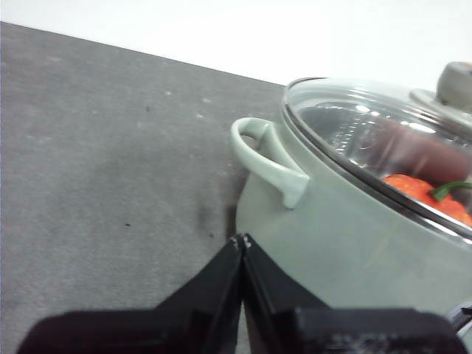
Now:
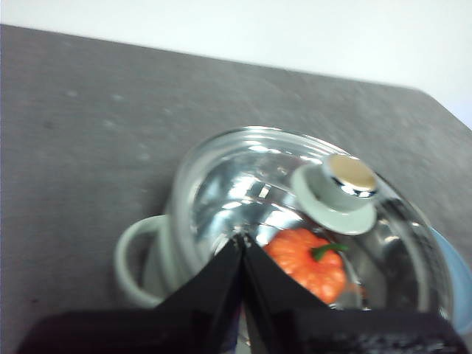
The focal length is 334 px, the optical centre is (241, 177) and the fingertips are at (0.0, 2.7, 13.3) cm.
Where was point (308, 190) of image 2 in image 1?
[434, 98]
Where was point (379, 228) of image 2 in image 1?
out of view
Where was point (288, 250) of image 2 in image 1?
[404, 185]
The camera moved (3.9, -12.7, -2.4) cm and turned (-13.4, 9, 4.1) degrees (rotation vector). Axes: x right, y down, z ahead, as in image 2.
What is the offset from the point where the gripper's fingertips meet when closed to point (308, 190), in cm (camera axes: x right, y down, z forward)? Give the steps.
In image 1: (434, 98)
Lens distortion: small
Corrected for the turn = (434, 98) rotated by (13.4, -9, -4.1) degrees = (374, 6)
Shift in y = 6 − 190 = -184 px
Pixels from centre = 6 − 177 = -171 px
Depth = (focal length × move down − pixels from centre × move ahead) / shift = (334 × (-12.7) − (-171) × (-2.4)) / (-184) = (-4241.8 − 410.4) / (-184) = -4652.2 / (-184) = 25.3 cm
Right of the camera = (x − centre x) × depth / focal length = (308 − 241) × 25.3 / 334 = 5.1 cm
Down from the camera = (y − centre y) × depth / focal length = (190 − 177) × 25.3 / 334 = 1.0 cm
Offset = (right, down, depth) − fingertips = (5.1, 1.0, 25.3) − (0.0, 2.7, 13.3) = (5.1, -1.7, 12.0) cm
If I closed now, would that point be between the fingertips? no
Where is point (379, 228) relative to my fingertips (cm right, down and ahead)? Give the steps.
In image 1: out of view, so can't triangulate
Depth by eye ≈ 34.7 cm
Right of the camera ≈ 14.2 cm
Down from the camera ≈ 5.2 cm
Offset = (right, down, depth) − fingertips = (14.2, 5.2, 34.7) − (0.0, 2.7, 13.3) = (14.2, 2.5, 21.4) cm
If I closed now, would that point be between the fingertips? no
